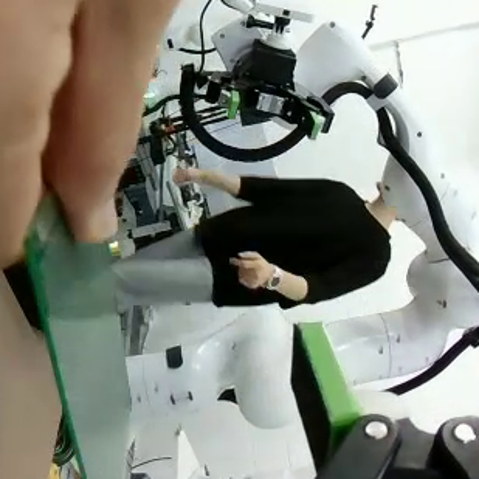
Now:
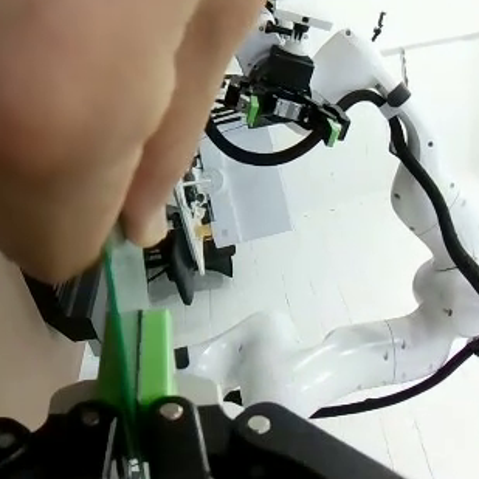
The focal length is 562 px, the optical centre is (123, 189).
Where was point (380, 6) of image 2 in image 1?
[373, 0]
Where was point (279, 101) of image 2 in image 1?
[261, 95]
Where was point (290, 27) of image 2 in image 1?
[271, 20]
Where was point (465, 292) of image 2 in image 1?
[459, 283]
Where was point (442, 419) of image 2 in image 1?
[446, 412]
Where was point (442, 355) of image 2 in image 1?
[438, 348]
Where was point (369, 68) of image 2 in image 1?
[354, 60]
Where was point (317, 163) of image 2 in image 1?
[314, 159]
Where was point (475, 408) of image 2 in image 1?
out of view
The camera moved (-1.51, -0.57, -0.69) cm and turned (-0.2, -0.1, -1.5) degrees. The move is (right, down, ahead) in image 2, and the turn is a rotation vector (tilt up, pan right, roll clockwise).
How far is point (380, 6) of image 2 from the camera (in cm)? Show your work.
In image 1: (373, 0)
Lens distortion: too large to triangulate
Estimated depth: about 375.2 cm
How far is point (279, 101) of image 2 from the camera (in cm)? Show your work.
In image 1: (261, 95)
Lens distortion: too large to triangulate
Estimated depth: about 64.2 cm
